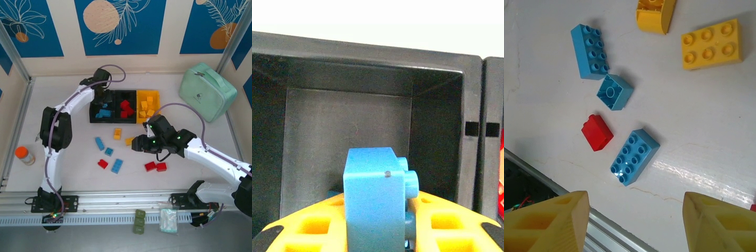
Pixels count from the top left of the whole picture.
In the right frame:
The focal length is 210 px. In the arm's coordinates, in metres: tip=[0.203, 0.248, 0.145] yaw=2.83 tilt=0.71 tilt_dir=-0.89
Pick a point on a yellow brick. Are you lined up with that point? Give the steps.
Yellow brick: pixel (711, 44)
Going straight down, the gripper lands at: (715, 151)
Gap right in the picture ≈ -0.002 m
Gap up in the picture ≈ 0.095 m
Picture right, in the arm's axes = (cos(yaw), sin(yaw)) = (cos(2.83), sin(2.83)) = (-0.952, 0.307)
Picture up, in the arm's axes = (-sin(yaw), cos(yaw)) = (-0.307, -0.952)
Move = gap right × picture right + gap up × picture up = -0.002 × (-0.952, 0.307) + 0.095 × (-0.307, -0.952) = (-0.027, -0.091) m
Target = tip + move = (0.203, 0.248) + (-0.027, -0.091) = (0.176, 0.157) m
Length of the move = √((-0.027)² + (-0.091)²) = 0.095 m
Lined up (within 0.02 m)? 0.095 ≥ 0.02, so no
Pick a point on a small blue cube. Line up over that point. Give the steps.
Small blue cube: pixel (615, 91)
Going straight down, the gripper lands at: (715, 151)
Gap right in the picture ≈ -0.109 m
Gap up in the picture ≈ 0.059 m
Picture right, in the arm's axes = (cos(yaw), sin(yaw)) = (cos(2.83), sin(2.83)) = (-0.952, 0.307)
Picture up, in the arm's axes = (-sin(yaw), cos(yaw)) = (-0.307, -0.952)
Move = gap right × picture right + gap up × picture up = -0.109 × (-0.952, 0.307) + 0.059 × (-0.307, -0.952) = (0.086, -0.090) m
Target = tip + move = (0.203, 0.248) + (0.086, -0.090) = (0.289, 0.158) m
Length of the move = √(0.086² + (-0.090)²) = 0.124 m
Lined up before moving (within 0.02 m)? 0.124 ≥ 0.02, so no
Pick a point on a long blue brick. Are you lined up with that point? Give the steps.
Long blue brick: pixel (590, 51)
Going straight down, the gripper lands at: (715, 151)
Gap right in the picture ≈ -0.143 m
Gap up in the picture ≈ 0.108 m
Picture right, in the arm's axes = (cos(yaw), sin(yaw)) = (cos(2.83), sin(2.83)) = (-0.952, 0.307)
Picture up, in the arm's axes = (-sin(yaw), cos(yaw)) = (-0.307, -0.952)
Move = gap right × picture right + gap up × picture up = -0.143 × (-0.952, 0.307) + 0.108 × (-0.307, -0.952) = (0.103, -0.147) m
Target = tip + move = (0.203, 0.248) + (0.103, -0.147) = (0.306, 0.101) m
Length of the move = √(0.103² + (-0.147)²) = 0.179 m
Lined up (within 0.02 m)? 0.179 ≥ 0.02, so no
